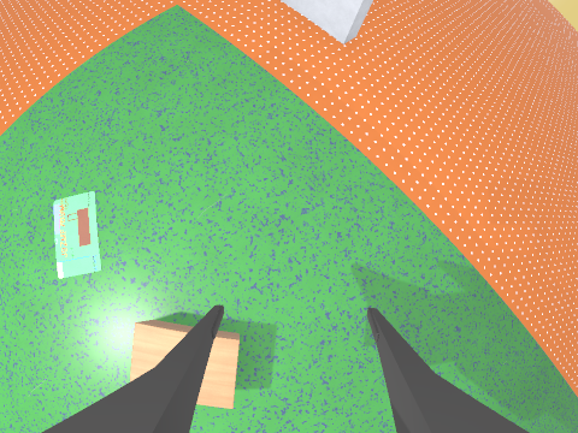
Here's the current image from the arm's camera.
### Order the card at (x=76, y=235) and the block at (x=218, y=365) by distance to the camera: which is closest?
The block.

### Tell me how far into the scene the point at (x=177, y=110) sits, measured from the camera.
33.9 centimeters.

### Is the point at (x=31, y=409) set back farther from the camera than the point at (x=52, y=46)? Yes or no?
No.

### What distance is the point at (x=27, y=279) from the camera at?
25.9 centimeters.

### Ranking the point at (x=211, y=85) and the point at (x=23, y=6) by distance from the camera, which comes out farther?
The point at (x=23, y=6).

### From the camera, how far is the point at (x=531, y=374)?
32.0 centimeters.

